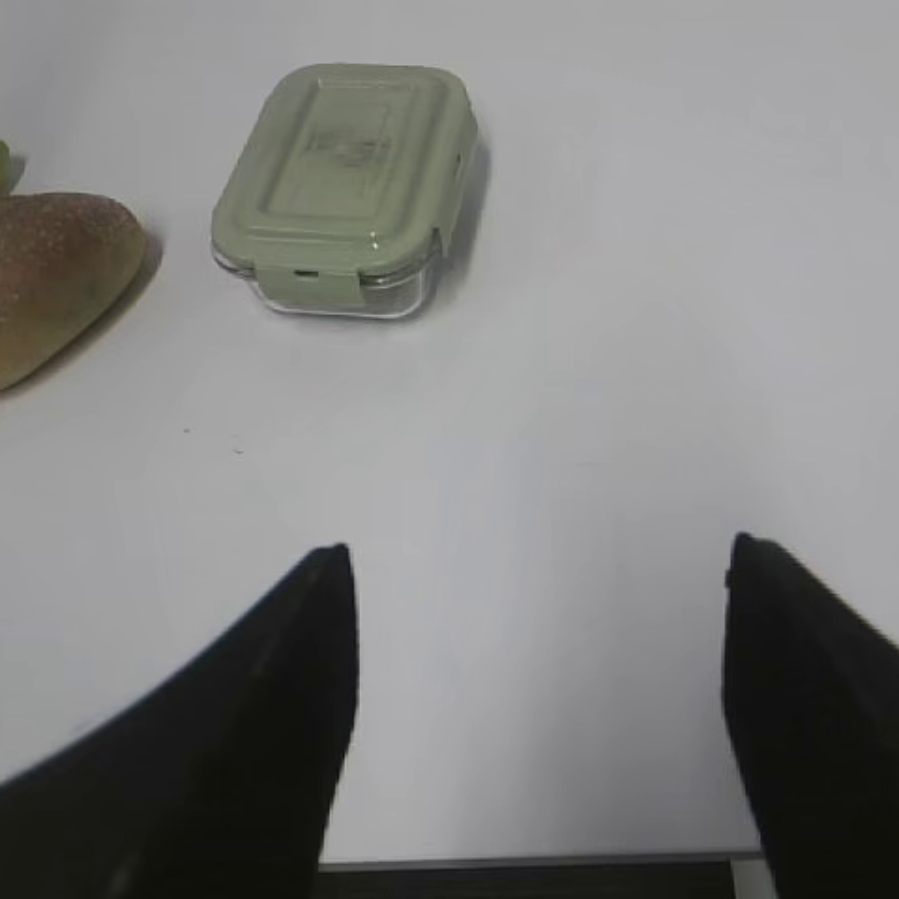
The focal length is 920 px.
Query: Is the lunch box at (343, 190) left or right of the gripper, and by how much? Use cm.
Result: 8.2 cm left
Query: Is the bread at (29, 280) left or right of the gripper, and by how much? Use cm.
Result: 21.4 cm left
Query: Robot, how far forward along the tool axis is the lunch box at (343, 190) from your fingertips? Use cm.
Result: 32.3 cm
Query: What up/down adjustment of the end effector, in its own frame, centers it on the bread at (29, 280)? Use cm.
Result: 3.9 cm down
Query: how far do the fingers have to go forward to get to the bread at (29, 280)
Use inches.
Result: 11.6 in
